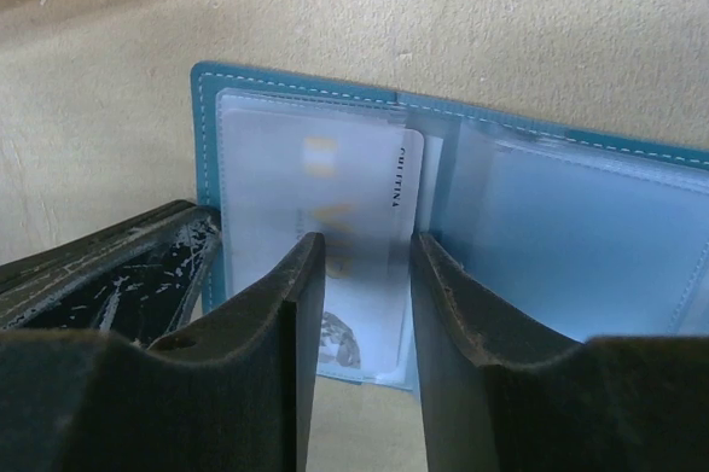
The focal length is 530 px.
Relative to the gripper, how far over to the left or right is the card holder located at 634,237? (in mm) A rough figure will do.
Right 69 mm

Tell me the distance from the viewpoint to the card holder located at 634,237. (in mm) A rough figure will do.
Around 134 mm

